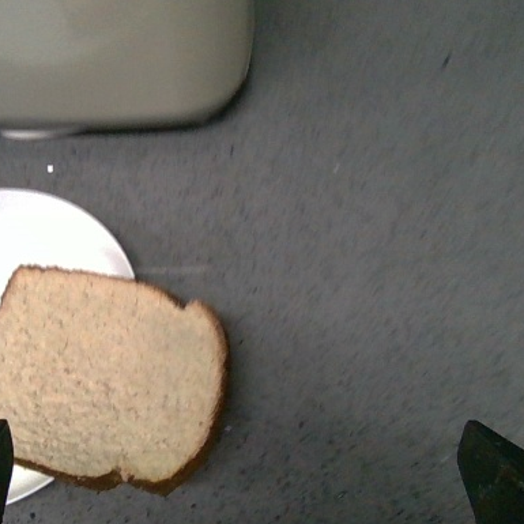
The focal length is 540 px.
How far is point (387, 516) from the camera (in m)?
0.250
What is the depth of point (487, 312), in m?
0.285
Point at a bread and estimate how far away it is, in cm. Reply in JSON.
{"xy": [104, 372], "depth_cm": 26.1}
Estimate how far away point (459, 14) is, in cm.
38.1
